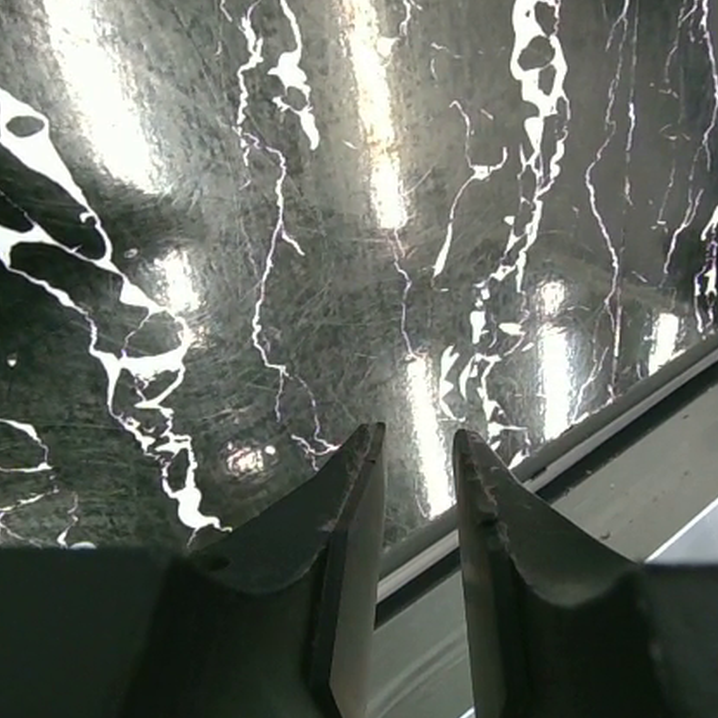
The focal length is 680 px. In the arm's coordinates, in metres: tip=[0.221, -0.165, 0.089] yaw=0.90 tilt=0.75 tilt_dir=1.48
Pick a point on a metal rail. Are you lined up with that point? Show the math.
Metal rail: at (703, 402)
Going straight down, the gripper lands at: (257, 318)
Gap right in the picture: about 0.283 m
Gap up in the picture: about -0.133 m
Picture right, in the arm's axes = (cos(yaw), sin(yaw)) = (cos(0.90), sin(0.90)) = (0.622, 0.783)
Picture up, in the arm's axes = (-sin(yaw), cos(yaw)) = (-0.783, 0.622)
Move = gap right * picture right + gap up * picture up = 0.283 * (0.622, 0.783) + (-0.133) * (-0.783, 0.622) = (0.280, 0.139) m
Goal = tip + move = (0.221, -0.165) + (0.280, 0.139) = (0.501, -0.026) m
Distance to move = sqrt(0.280^2 + 0.139^2) = 0.313 m
Lined up (within 0.02 m)? 0.313 >= 0.02, so no
